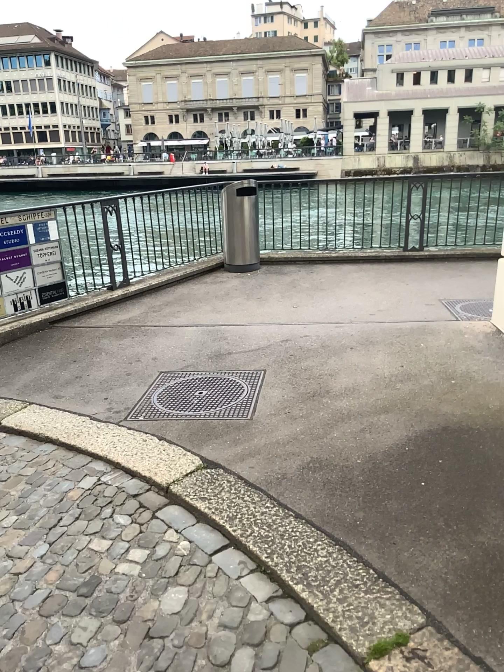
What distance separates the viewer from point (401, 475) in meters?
2.66

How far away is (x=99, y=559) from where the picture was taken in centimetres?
229

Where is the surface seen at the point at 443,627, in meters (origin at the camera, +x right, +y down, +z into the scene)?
(0.63, 0.98, 1.83)

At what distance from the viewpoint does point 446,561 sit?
2.11m

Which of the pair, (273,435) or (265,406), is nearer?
(273,435)

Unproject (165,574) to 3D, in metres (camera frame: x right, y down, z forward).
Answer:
(-0.34, 0.97, 2.19)

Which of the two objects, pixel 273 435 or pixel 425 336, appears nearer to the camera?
pixel 273 435

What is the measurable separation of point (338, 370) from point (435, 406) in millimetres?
818

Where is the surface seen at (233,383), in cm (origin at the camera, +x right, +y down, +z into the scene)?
(-12, 38, 386)

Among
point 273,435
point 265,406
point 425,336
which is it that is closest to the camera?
point 273,435

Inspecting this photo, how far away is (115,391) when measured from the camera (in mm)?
3871

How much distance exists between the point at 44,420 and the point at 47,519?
112cm

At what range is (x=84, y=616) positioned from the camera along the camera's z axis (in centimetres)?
199

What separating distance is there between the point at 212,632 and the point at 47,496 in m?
1.24

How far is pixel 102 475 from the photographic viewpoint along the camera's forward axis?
292 cm

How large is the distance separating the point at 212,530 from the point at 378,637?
870 millimetres

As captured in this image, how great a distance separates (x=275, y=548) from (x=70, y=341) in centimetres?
322

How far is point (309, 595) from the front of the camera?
6.63 ft

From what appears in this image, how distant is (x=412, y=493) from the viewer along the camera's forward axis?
2.52 m

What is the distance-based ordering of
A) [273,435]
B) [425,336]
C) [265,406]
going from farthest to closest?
[425,336] > [265,406] > [273,435]

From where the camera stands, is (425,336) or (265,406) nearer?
(265,406)

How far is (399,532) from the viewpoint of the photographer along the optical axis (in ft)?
7.49

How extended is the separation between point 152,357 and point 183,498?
6.28ft
